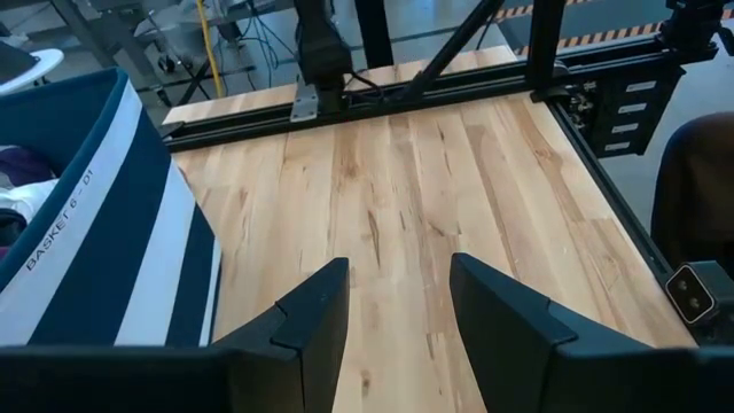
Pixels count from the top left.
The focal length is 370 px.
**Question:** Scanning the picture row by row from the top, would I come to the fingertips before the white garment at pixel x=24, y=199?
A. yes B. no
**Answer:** B

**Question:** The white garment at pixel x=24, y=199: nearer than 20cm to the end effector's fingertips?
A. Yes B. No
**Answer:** B

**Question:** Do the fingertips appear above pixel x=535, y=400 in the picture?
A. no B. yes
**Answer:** B

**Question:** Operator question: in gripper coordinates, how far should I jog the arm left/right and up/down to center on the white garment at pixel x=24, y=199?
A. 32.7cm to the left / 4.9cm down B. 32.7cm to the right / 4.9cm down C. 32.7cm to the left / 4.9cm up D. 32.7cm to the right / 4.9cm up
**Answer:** A

